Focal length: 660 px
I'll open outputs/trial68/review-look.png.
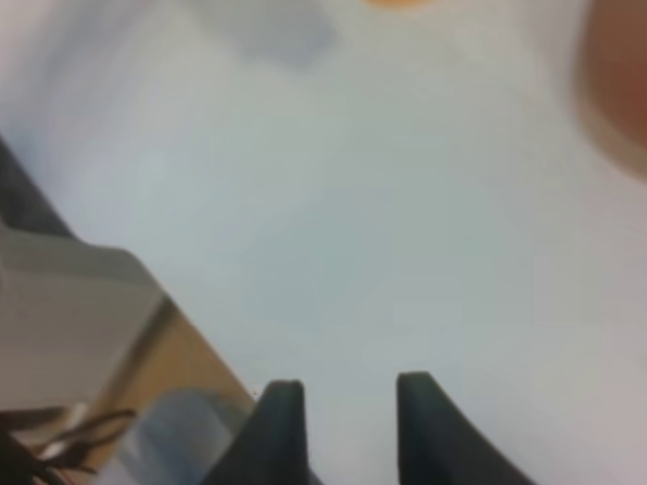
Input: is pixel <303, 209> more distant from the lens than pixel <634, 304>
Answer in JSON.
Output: {"result": true}
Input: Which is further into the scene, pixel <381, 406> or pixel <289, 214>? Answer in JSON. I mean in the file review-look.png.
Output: {"result": "pixel <289, 214>"}
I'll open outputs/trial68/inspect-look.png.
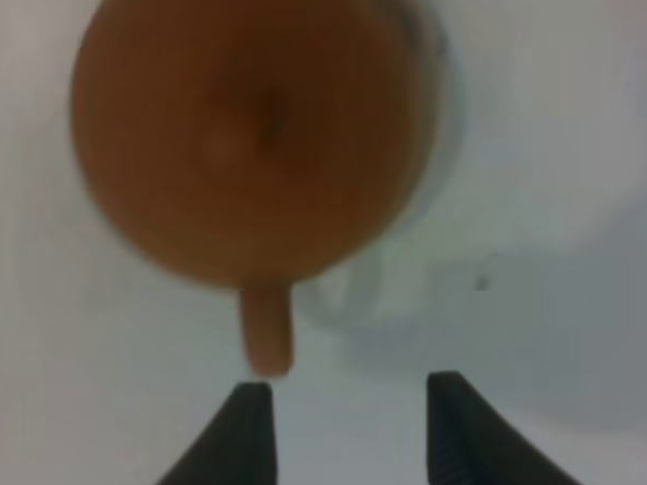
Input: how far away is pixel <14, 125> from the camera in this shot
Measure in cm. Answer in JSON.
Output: {"result_cm": 21.3}
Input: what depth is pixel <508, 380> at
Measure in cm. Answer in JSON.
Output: {"result_cm": 24.0}
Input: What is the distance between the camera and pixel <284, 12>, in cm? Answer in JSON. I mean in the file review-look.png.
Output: {"result_cm": 37.3}
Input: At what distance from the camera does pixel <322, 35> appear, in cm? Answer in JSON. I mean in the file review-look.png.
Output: {"result_cm": 35.3}
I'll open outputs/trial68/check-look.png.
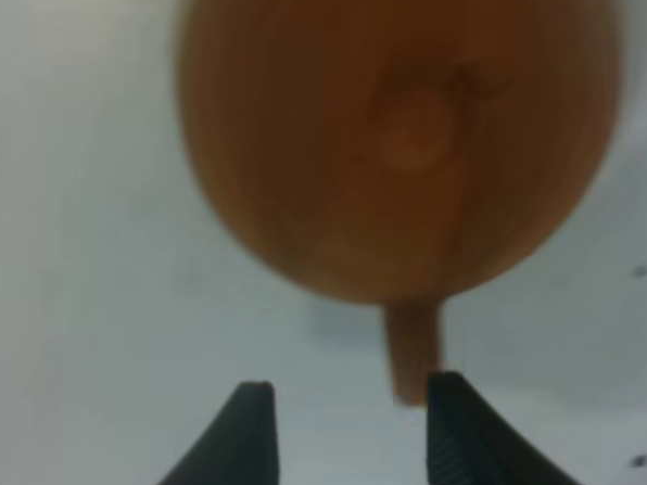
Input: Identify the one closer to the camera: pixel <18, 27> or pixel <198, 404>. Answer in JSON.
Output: {"result": "pixel <18, 27>"}
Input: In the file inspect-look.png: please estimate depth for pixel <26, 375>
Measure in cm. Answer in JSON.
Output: {"result_cm": 23.4}
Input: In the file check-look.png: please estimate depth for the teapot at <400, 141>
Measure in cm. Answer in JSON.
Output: {"result_cm": 18.1}
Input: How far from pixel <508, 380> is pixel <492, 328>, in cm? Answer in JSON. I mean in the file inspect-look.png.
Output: {"result_cm": 2.1}
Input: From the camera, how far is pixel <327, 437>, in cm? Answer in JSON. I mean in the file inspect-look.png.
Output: {"result_cm": 24.4}
